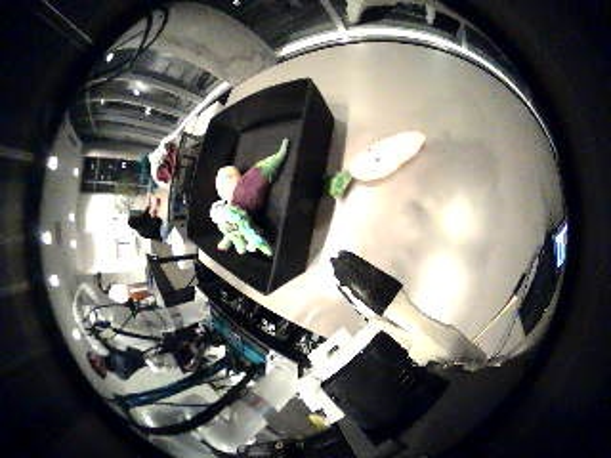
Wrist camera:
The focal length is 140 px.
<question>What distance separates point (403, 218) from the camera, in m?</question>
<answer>Approximately 0.245 m</answer>
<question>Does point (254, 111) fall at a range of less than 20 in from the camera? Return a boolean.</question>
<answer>True</answer>
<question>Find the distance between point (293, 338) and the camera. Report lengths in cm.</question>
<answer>Approximately 62.1 cm</answer>
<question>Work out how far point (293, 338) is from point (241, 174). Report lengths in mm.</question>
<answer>Approximately 793 mm</answer>
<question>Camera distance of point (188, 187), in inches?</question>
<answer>Approximately 89.1 in</answer>
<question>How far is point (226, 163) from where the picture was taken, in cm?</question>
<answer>Approximately 45.3 cm</answer>
